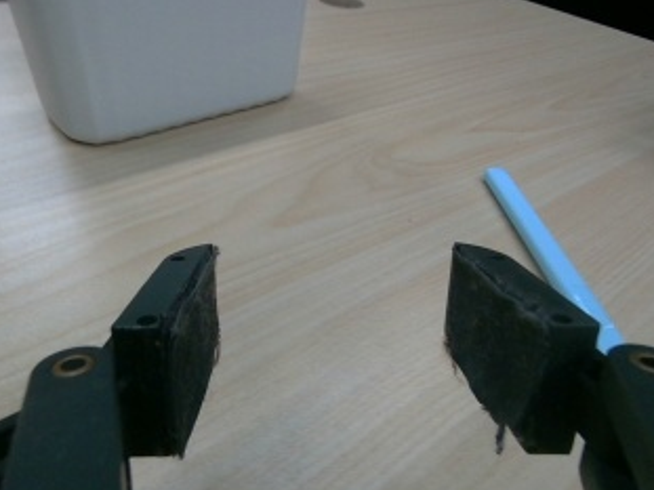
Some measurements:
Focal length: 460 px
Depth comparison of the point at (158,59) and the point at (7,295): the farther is the point at (158,59).
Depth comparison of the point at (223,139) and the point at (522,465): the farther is the point at (223,139).
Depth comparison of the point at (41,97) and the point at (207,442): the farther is the point at (41,97).
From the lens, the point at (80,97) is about 20 cm away.
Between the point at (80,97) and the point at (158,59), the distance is 4 cm.
